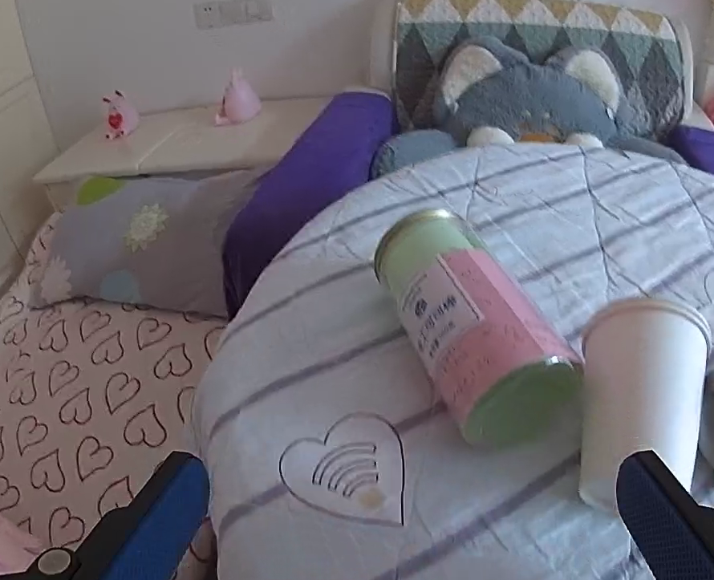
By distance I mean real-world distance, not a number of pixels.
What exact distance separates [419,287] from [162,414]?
70.7 centimetres

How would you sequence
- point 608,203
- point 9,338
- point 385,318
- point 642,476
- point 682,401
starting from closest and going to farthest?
1. point 642,476
2. point 682,401
3. point 385,318
4. point 608,203
5. point 9,338

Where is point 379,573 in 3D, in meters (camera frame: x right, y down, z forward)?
(0.007, 0.126, 0.195)

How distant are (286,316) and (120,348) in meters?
0.772

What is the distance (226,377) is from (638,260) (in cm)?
31.0

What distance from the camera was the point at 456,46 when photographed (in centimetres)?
97.9

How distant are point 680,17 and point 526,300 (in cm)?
119.8

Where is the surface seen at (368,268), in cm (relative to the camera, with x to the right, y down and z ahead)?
(0.8, -1.6, 35.5)

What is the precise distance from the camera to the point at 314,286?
346 mm

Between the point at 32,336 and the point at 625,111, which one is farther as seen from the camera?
the point at 32,336

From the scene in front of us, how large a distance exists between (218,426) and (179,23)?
1437 mm

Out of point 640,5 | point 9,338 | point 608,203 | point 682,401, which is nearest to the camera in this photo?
point 682,401

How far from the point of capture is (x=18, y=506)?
682 mm

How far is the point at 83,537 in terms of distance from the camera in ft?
2.097

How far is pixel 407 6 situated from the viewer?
1.009m

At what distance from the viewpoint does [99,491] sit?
2.305 feet

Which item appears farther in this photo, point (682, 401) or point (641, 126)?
point (641, 126)

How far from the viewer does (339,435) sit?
0.830ft

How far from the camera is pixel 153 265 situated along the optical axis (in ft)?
3.276

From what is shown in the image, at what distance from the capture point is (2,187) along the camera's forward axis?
4.823 feet

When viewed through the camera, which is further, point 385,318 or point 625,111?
point 625,111

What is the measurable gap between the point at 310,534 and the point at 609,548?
0.142 m

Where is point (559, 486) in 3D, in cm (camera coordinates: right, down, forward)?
(9.8, 9.6, 21.4)
